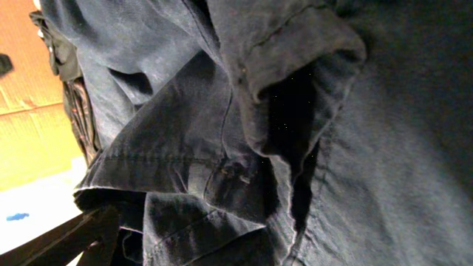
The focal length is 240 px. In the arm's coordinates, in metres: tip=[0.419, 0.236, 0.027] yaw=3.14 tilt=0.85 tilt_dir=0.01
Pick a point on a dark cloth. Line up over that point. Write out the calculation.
Dark cloth: at (284, 113)
Spot straight below the gripper: (240, 215)
Offset right in the image: about 0.005 m
Offset up in the image: about 0.042 m
Image right, in the arm's axes = (cos(yaw), sin(yaw)) = (cos(3.14), sin(3.14)) = (-1.000, 0.002)
Image up, in the arm's axes = (-sin(yaw), cos(yaw)) = (-0.002, -1.000)
Move = offset right * image right + offset up * image up = 0.005 * (-1.000, 0.002) + 0.042 * (-0.002, -1.000) = (-0.005, -0.042) m
New position = tip + move = (0.419, 0.236) + (-0.005, -0.042) = (0.414, 0.194) m
Length of the move = sqrt((-0.005)^2 + (-0.042)^2) = 0.042 m
Lined up before the move (within 0.02 m)? 0.042 >= 0.02, so no
